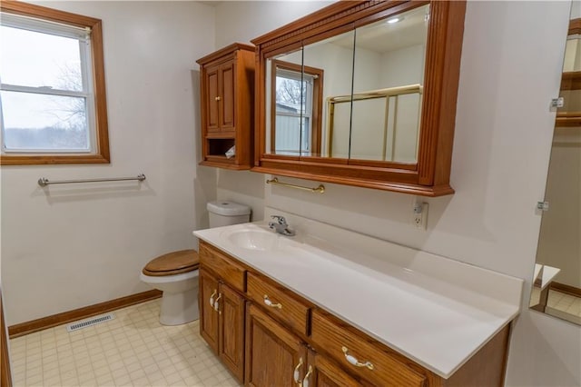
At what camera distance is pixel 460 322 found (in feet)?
3.43

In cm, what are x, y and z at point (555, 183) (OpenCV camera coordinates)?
(85, -3, 102)

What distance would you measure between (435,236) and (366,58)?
0.84m

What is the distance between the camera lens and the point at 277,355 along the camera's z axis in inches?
55.3

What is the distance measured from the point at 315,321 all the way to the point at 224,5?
8.43ft

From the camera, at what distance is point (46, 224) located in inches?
88.7

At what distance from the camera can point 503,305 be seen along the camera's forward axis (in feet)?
3.69

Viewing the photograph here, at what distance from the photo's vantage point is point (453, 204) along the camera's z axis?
4.15 feet

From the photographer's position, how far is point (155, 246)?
108 inches

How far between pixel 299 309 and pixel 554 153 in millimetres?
1026

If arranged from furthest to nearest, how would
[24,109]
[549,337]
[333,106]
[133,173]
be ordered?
1. [133,173]
2. [24,109]
3. [333,106]
4. [549,337]

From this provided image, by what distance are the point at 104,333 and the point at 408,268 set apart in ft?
7.11

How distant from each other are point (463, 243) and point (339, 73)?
963 mm

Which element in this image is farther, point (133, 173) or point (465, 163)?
point (133, 173)

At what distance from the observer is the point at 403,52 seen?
129cm

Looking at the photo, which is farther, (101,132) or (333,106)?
(101,132)

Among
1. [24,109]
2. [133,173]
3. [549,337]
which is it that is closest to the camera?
[549,337]

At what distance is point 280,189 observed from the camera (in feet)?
7.07

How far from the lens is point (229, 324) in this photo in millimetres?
1739

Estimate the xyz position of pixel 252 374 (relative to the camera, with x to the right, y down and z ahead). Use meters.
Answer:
(-0.19, 0.91, 1.60)

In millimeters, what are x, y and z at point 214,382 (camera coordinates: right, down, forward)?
(-441, 1100, 1847)

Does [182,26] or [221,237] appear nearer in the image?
[221,237]

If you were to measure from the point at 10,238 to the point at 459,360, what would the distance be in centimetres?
266
